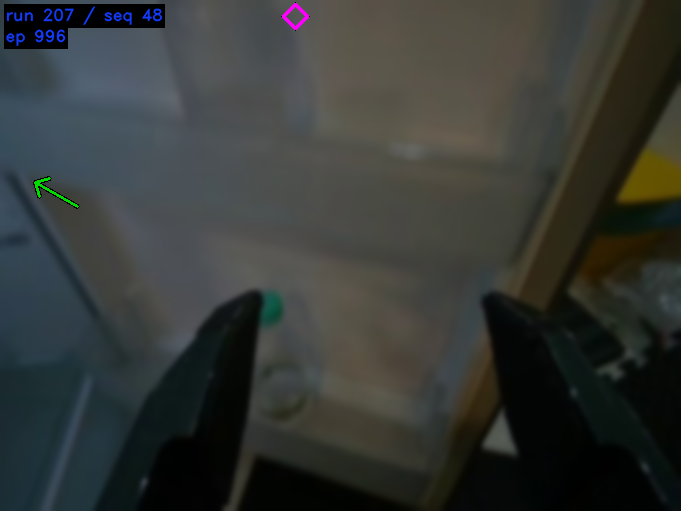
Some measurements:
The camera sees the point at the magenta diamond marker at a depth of 0.23 m.
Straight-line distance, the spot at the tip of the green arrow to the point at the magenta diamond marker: 0.27 m.
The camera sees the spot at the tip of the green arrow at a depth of 0.35 m.
